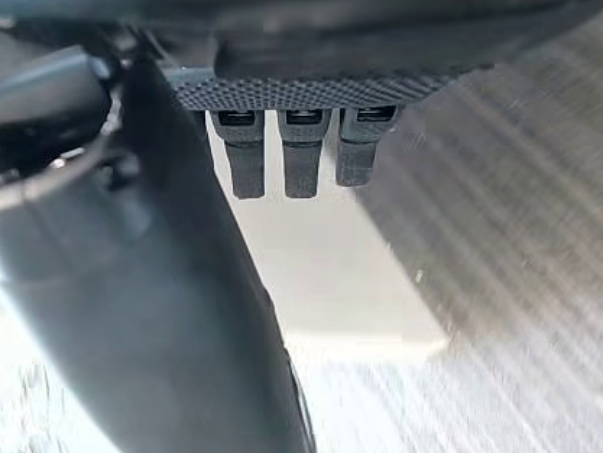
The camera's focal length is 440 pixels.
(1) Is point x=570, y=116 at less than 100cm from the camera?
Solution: Yes.
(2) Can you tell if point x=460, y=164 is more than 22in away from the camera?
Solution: Yes.
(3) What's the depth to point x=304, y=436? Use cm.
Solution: 8.9cm.
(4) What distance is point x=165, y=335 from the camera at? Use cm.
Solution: 6.0cm.
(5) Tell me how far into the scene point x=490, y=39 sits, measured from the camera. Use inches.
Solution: 2.3in.
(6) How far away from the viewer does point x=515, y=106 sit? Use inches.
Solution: 26.5in.
